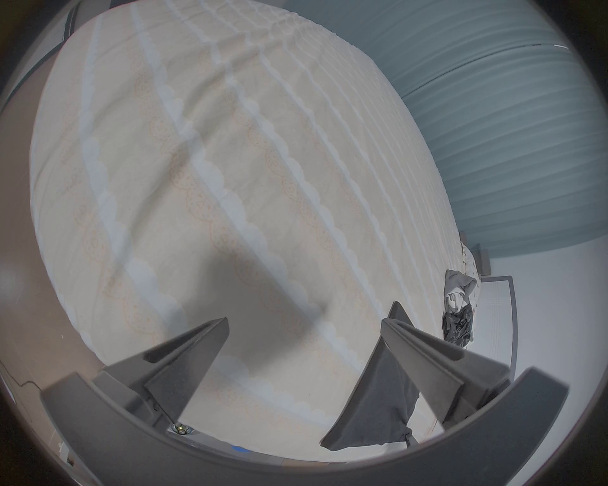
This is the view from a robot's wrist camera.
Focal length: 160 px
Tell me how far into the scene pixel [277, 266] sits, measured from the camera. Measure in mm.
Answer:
130
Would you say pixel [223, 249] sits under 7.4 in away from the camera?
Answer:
yes
